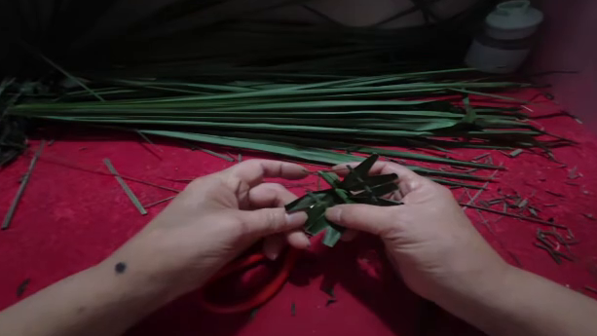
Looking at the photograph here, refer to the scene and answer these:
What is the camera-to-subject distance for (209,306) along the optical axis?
0.230 metres

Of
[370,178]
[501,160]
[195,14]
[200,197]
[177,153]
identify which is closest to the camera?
[200,197]

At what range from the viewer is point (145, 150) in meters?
0.364

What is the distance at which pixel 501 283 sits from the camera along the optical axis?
154 mm

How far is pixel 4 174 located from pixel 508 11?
2.094ft

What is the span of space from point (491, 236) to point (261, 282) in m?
0.191

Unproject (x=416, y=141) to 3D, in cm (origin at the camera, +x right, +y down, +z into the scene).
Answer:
(13.0, -3.8, 32.6)

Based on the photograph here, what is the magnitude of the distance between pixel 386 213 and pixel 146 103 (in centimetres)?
34.9

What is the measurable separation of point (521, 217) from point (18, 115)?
56.3cm

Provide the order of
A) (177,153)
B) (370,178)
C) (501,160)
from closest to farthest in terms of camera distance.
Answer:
1. (370,178)
2. (501,160)
3. (177,153)

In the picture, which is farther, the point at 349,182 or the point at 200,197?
the point at 349,182

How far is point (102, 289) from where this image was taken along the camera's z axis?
0.545 feet

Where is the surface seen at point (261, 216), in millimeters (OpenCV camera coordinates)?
(-23, 40, 202)

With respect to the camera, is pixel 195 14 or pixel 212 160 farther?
pixel 195 14

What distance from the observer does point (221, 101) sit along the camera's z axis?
0.381m

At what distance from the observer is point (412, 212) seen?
177 mm

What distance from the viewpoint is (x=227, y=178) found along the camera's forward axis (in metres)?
0.203

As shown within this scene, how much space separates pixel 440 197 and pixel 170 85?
38.0cm

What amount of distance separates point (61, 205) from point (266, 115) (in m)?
0.228

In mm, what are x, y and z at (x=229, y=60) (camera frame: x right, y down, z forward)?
(-98, -206, 443)

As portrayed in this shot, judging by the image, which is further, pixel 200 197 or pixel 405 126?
pixel 405 126

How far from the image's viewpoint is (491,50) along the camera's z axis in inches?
15.73

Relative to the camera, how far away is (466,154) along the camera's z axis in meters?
0.319
